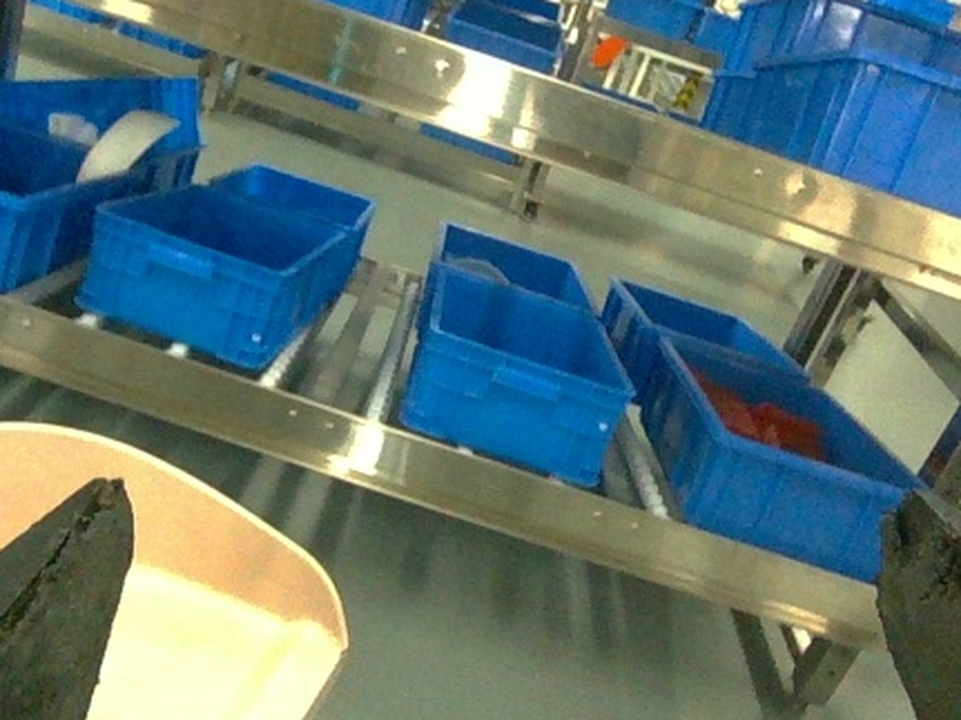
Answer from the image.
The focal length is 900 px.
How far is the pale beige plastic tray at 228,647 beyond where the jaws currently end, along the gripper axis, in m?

0.129 m

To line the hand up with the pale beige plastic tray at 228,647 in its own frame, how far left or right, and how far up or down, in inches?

Left: 3.2 in; down: 8.4 in

